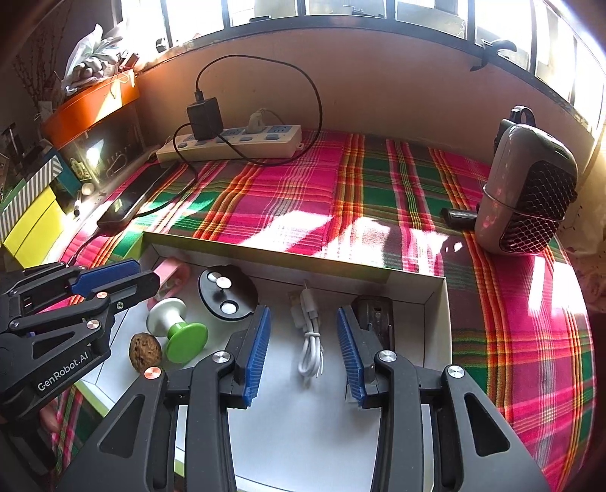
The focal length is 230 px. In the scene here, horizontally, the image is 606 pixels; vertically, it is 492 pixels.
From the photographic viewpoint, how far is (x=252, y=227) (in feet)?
0.713

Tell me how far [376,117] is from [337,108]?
69mm

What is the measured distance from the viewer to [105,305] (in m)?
0.089

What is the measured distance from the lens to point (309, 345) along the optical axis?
5.39 inches

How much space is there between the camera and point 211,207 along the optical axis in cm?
24.0

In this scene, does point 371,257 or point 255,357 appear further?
point 371,257

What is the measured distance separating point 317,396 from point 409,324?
0.258 feet

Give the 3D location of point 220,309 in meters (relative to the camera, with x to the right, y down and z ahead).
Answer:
(-0.052, 0.035, 0.140)

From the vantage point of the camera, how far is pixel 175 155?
1.075 ft

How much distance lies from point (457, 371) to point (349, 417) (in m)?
0.078

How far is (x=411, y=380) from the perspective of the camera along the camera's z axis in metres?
0.063

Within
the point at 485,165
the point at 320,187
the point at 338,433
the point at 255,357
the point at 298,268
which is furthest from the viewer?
the point at 485,165

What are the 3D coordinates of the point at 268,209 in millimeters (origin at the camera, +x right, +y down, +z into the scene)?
(-33, -44, 229)

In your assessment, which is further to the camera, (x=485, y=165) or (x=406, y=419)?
(x=485, y=165)

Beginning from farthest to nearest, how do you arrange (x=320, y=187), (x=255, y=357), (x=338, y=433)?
(x=320, y=187), (x=338, y=433), (x=255, y=357)

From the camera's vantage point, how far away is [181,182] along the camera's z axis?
0.294 meters

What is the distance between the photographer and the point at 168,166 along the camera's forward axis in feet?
1.029

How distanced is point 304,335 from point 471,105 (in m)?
0.427

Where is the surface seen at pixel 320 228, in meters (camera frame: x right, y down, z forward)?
(0.017, -0.023, 0.210)

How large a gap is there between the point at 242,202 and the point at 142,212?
5.70 inches

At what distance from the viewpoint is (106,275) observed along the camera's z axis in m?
0.121

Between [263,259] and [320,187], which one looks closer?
[263,259]

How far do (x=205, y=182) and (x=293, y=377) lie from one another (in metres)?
0.259
